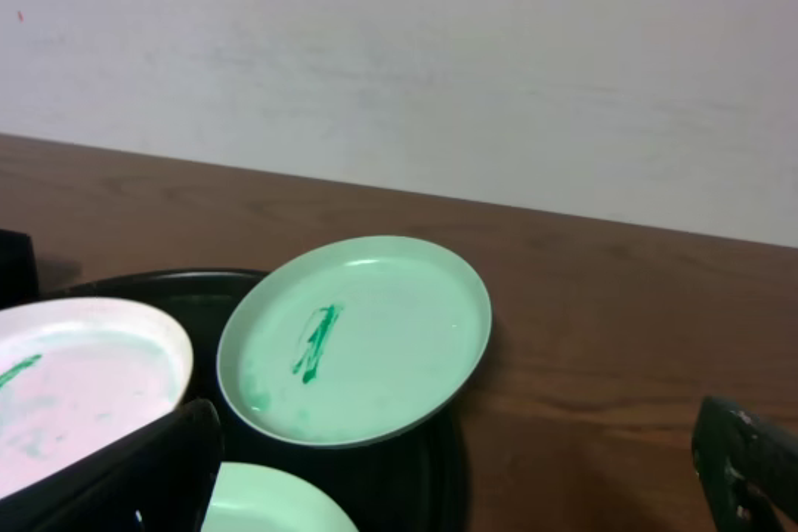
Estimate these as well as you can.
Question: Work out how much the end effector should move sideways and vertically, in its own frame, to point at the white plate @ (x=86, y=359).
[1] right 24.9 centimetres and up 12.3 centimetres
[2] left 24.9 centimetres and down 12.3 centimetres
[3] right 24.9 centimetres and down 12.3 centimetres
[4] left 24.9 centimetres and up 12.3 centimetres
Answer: [2]

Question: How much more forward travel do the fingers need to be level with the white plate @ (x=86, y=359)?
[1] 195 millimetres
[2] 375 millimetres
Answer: [1]

